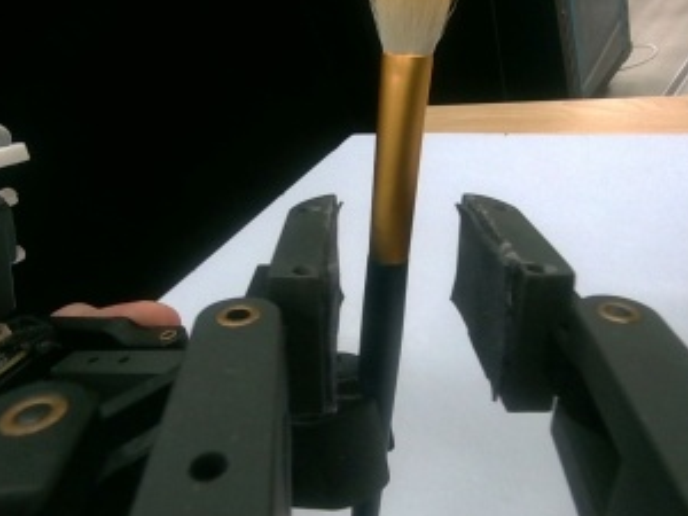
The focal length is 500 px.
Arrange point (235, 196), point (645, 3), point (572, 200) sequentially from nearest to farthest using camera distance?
point (572, 200) → point (235, 196) → point (645, 3)

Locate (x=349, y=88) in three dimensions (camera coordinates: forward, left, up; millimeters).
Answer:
(1449, -18, 496)

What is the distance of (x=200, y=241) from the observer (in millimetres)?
1185

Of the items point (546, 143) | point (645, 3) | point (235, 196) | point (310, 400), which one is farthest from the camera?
point (645, 3)

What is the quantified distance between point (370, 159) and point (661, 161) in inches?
10.47

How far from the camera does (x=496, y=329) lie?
80 mm

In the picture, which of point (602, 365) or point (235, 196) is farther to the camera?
point (235, 196)

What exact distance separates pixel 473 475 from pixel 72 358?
0.176 m

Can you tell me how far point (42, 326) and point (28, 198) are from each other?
0.904 meters

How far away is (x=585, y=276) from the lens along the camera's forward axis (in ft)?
0.950

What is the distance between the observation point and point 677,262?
27.0 centimetres

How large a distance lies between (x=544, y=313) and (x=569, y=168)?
0.343 metres

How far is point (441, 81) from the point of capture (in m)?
1.443

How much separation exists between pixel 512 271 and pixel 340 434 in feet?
0.151

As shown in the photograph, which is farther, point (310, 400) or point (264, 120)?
point (264, 120)

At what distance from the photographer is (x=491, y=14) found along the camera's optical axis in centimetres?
125.9

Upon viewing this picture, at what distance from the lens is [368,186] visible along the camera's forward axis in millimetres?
475

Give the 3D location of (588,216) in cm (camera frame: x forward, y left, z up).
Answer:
(32.9, -16.5, 2.8)

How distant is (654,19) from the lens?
221.9cm

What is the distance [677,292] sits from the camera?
0.839ft

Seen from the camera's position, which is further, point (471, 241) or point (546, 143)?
point (546, 143)

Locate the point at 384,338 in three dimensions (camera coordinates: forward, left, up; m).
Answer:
(0.094, -0.008, -0.015)

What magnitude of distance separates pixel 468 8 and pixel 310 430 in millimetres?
1397
